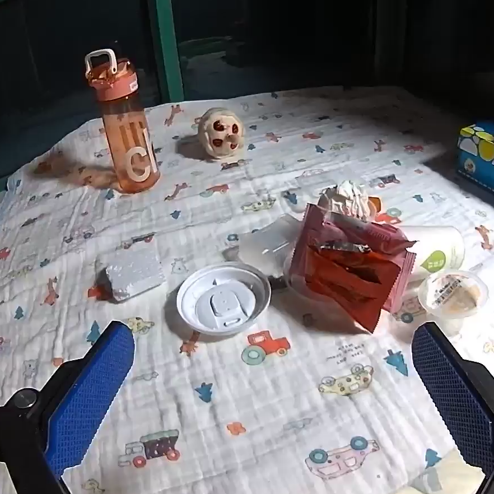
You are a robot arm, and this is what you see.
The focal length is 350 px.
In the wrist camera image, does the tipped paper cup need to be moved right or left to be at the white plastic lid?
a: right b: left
b

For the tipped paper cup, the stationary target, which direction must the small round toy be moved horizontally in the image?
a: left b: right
b

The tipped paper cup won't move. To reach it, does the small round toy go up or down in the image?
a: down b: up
a

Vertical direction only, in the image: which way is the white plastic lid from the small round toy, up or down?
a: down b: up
a

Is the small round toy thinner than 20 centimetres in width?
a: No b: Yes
b

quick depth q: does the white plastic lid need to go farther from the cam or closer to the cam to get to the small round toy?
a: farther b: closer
a

